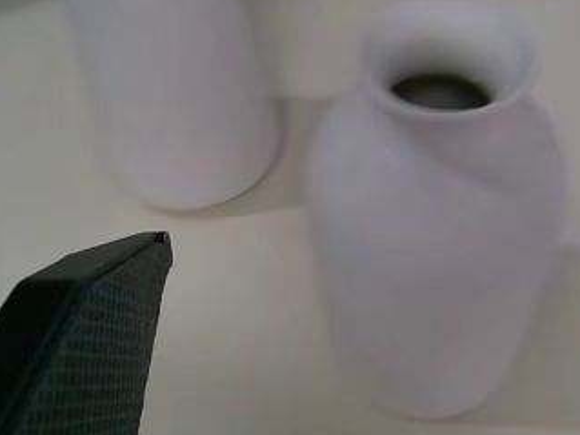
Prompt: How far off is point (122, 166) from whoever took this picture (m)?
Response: 0.319 meters

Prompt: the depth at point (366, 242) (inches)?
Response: 7.9 inches

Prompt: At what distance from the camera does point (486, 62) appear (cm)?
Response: 19.1 centimeters

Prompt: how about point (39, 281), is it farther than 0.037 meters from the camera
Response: Yes

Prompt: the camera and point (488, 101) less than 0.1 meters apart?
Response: No

